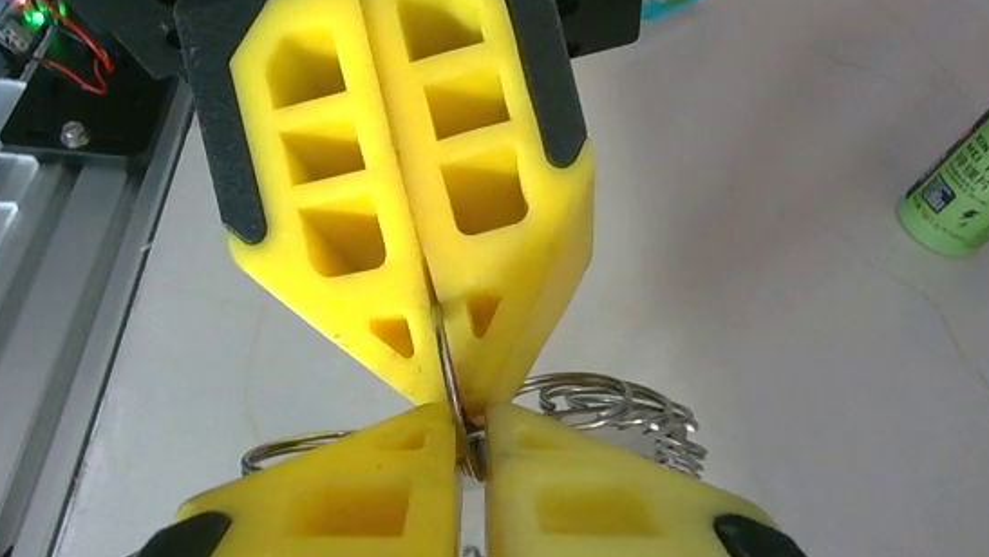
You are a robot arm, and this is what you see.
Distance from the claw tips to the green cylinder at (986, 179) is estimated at 0.397 meters.
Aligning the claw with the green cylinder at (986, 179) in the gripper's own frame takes 0.275 meters to the right and 0.094 meters down.
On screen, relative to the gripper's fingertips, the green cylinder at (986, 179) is higher.
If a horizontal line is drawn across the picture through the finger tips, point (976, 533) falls below it.
